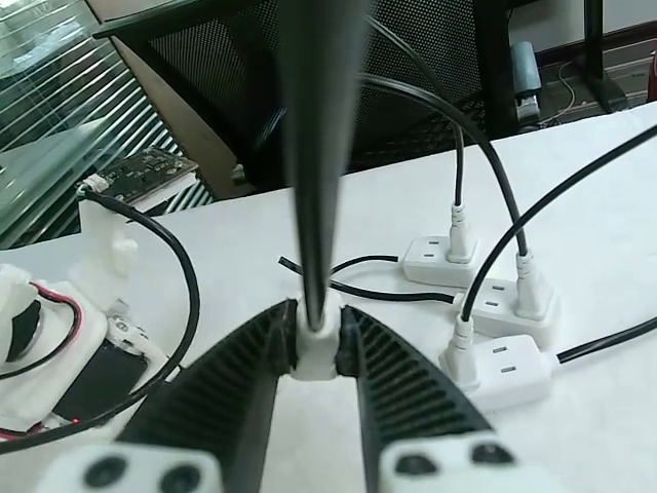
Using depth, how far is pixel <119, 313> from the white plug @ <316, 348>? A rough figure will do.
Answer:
~11 cm
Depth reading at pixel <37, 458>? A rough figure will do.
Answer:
~32 cm
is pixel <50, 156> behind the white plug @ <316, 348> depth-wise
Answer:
yes
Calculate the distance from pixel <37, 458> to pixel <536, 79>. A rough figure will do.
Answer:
~77 cm
